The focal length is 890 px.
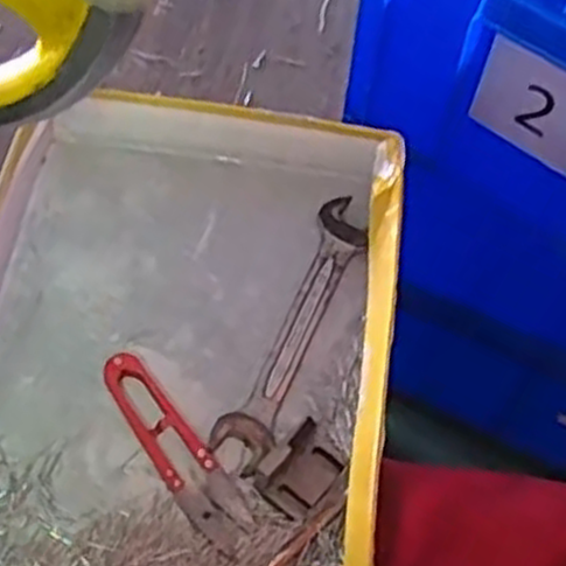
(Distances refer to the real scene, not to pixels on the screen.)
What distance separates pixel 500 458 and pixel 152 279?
2.806 ft

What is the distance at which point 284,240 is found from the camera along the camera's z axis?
51.6cm

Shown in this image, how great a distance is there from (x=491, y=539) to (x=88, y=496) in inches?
8.93

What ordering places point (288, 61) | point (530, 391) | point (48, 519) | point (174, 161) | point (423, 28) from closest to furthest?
point (48, 519) → point (174, 161) → point (288, 61) → point (423, 28) → point (530, 391)

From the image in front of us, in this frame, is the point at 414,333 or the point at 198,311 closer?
the point at 198,311

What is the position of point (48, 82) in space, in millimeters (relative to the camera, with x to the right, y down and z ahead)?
(-95, -81, 363)

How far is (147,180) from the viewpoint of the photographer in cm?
52.4

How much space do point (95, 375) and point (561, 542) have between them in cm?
26.7

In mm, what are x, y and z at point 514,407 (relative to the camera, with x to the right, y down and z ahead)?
(287, 155, 1114)

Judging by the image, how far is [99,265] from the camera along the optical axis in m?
0.488

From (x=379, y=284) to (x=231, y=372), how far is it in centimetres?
8.9

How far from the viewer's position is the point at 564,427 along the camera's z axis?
1099 millimetres

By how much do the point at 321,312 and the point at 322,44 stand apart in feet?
0.675

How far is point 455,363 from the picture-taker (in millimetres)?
1106

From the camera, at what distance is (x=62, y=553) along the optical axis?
403 millimetres

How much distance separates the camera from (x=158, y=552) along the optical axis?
1.337 ft

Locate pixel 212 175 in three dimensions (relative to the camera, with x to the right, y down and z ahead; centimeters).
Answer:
(-4.2, -6.4, 53.6)

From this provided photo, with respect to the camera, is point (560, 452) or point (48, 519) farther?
point (560, 452)

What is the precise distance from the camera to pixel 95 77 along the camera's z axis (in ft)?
1.186

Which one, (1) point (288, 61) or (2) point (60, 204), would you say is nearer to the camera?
(2) point (60, 204)

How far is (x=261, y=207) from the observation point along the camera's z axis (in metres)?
0.529

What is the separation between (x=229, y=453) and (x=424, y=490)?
15.7cm

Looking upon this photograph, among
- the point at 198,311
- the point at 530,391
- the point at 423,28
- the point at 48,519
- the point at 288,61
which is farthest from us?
the point at 530,391
